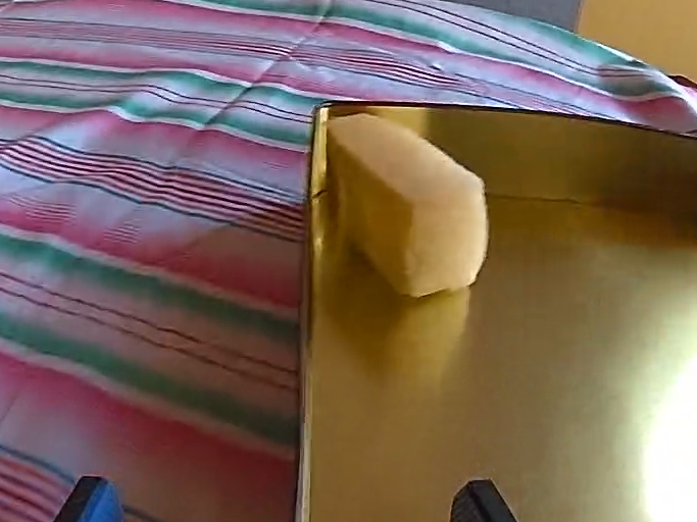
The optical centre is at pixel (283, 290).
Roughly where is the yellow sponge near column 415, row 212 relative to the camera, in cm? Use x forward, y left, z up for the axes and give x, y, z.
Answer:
(22.8, -5.0, 4.1)
